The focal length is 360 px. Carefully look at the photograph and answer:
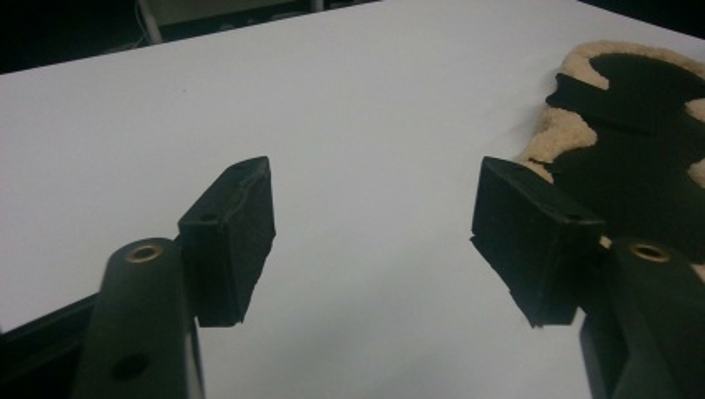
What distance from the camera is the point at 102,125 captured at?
27.0cm

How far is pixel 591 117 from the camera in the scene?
0.886 ft

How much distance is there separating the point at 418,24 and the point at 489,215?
1.444ft

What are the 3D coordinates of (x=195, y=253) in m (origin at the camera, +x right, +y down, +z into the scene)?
(-0.031, 0.011, 0.072)

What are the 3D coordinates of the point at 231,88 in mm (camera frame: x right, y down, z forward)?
(-105, -97, 318)

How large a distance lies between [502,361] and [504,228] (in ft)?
0.30

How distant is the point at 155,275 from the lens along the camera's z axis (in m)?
0.07

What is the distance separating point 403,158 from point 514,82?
179mm

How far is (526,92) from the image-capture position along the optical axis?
33.7cm

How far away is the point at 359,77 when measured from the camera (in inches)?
13.59

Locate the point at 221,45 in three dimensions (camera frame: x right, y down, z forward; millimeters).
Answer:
(-140, -167, 390)

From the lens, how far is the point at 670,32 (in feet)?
1.59

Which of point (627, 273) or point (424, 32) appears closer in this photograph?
point (627, 273)

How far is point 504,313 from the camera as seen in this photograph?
0.563 feet

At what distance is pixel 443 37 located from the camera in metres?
0.43

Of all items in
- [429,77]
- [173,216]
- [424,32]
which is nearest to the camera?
[173,216]

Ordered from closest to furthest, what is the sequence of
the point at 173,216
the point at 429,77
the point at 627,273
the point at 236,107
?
the point at 627,273 → the point at 173,216 → the point at 236,107 → the point at 429,77

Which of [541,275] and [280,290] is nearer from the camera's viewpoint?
[541,275]

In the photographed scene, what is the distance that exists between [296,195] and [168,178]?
0.08 metres

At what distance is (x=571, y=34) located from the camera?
0.47 m

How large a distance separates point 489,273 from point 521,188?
0.11 m

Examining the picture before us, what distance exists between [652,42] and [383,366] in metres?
0.55

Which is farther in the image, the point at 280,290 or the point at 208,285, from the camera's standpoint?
the point at 280,290
